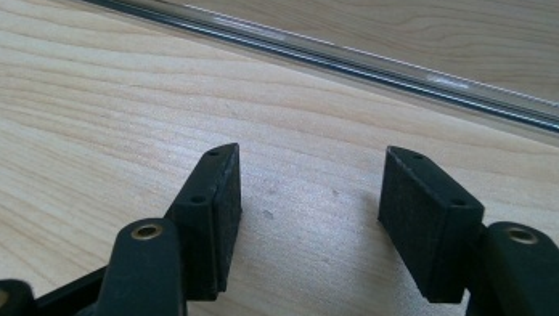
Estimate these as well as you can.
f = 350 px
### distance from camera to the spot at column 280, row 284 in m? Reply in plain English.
The depth of the spot at column 280, row 284 is 0.097 m.

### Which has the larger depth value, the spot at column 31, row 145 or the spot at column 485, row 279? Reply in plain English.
Of the spot at column 31, row 145 and the spot at column 485, row 279, the one farther from the camera is the spot at column 31, row 145.

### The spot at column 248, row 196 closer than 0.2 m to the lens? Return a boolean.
true

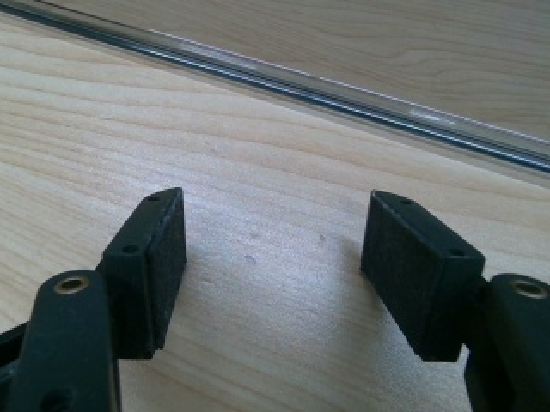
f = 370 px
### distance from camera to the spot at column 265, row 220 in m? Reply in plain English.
The depth of the spot at column 265, row 220 is 0.114 m.

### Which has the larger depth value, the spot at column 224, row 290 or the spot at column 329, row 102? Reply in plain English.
Of the spot at column 224, row 290 and the spot at column 329, row 102, the one farther from the camera is the spot at column 329, row 102.

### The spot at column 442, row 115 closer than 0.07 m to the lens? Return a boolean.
false

